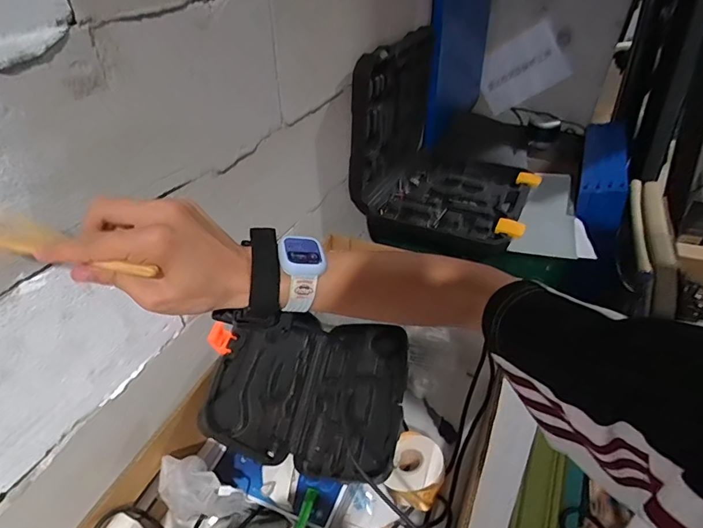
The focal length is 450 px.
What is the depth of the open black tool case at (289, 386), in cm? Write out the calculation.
Opposite edges: (198, 415), (402, 414)
Real size ≈ 30.2 cm
Apparent size = √((402 − 198)² + (415 − 414)²) = 204 px
Depth = focal length × real size / apparent size = 450 × 30.2 / 204 = 66.6 cm
